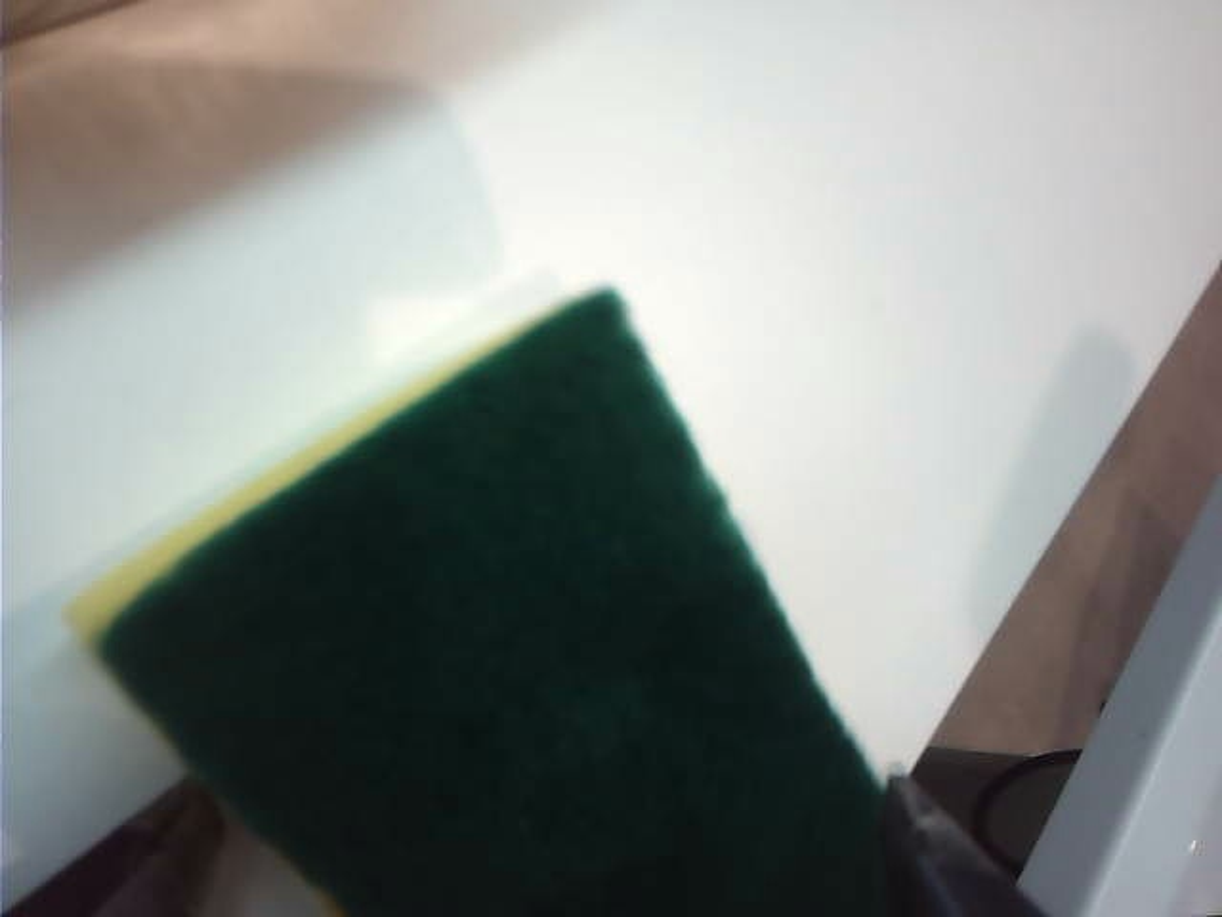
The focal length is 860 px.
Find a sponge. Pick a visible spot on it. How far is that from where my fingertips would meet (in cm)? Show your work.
Where the fingertips would meet: at (542, 808), depth ≈ 9.5 cm
Sponge: at (485, 667), depth ≈ 12.1 cm
Ahead = object depth − fingertip depth = 12.1 − 9.5 = 2.6 cm
Right of the fingertips ≈ -1.0 cm
Down from the fingertips ≈ -0.9 cm
Straight-line distance = √(ahead² + right² + down²) = √(2.6² + (-1.0)² + (-0.9)²) = 2.9 cm
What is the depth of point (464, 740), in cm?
11.8
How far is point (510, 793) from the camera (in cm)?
12.0
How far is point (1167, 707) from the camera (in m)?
0.257
